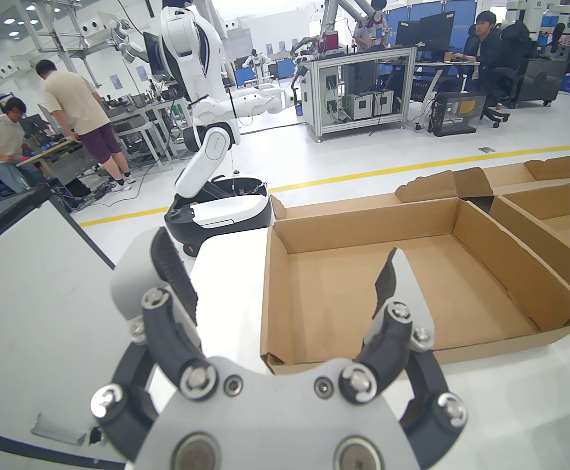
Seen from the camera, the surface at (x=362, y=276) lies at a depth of 0.33 metres.
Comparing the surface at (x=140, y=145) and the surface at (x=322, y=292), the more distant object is the surface at (x=140, y=145).
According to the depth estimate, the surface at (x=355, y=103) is 2.64 metres from the camera.
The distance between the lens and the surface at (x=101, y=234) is 2.10 metres.
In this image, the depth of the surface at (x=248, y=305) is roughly 0.33 metres.
